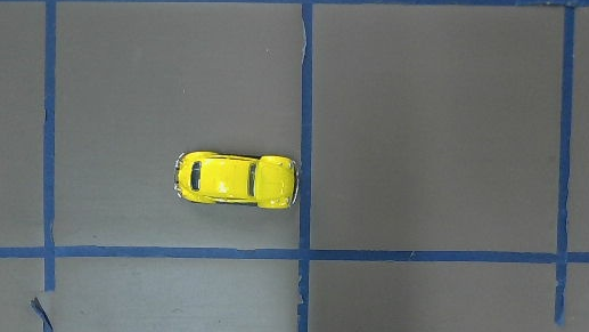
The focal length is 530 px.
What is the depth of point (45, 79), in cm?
49.3
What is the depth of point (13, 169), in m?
0.495
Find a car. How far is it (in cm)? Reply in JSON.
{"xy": [209, 177], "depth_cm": 46.8}
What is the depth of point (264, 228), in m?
0.496
